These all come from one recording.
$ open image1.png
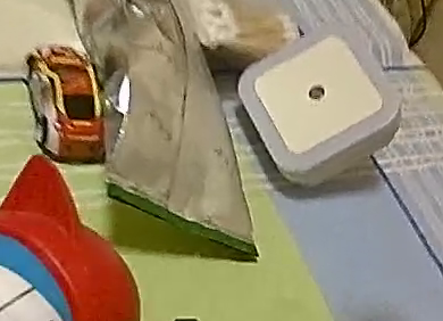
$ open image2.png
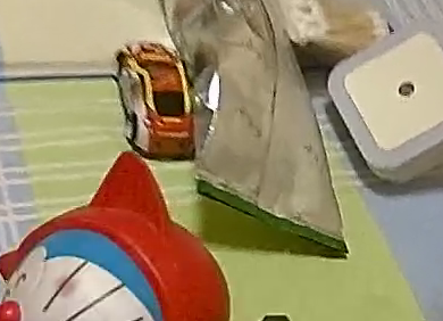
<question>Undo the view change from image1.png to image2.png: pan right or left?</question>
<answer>Right.</answer>
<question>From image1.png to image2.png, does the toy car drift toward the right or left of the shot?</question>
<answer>Right.</answer>
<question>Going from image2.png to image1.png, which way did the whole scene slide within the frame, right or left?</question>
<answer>Left.</answer>
